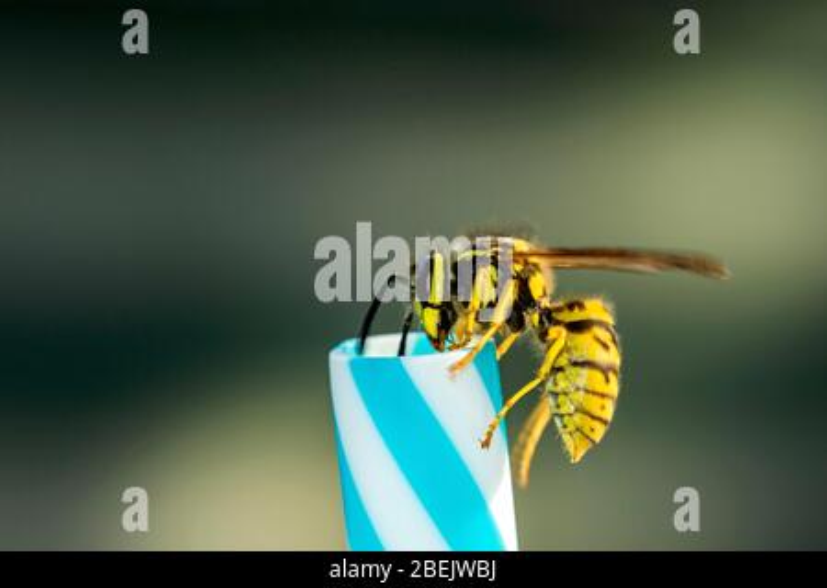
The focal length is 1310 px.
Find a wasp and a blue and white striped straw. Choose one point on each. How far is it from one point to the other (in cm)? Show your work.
Wasp: pixel (537, 313), depth ≈ 6.6 cm
Blue and white striped straw: pixel (419, 449), depth ≈ 5.7 cm
Gap across the image ≈ 0.8 cm
Depth gap = 6.6 - 5.7 = 0.9 cm
Straight-line distance = √(gap across the image² + depth gap²) = √(0.8² + 0.9²) = 1.2 cm
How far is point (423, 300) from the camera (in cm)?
6.2
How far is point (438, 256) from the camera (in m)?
0.063
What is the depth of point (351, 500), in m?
0.059
